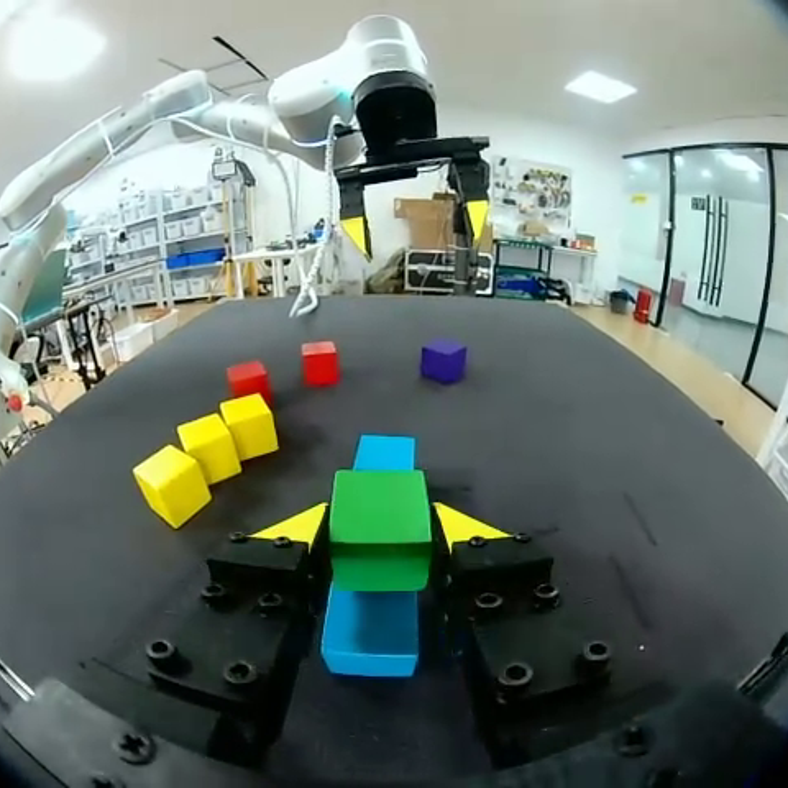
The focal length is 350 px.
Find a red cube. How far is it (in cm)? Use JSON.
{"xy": [319, 353], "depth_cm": 29.8}
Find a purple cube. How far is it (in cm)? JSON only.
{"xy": [442, 365], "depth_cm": 30.9}
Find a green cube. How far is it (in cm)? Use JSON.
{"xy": [380, 508], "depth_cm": 9.6}
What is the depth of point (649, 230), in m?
3.286
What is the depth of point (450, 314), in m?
0.517
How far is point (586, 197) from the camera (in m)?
3.674
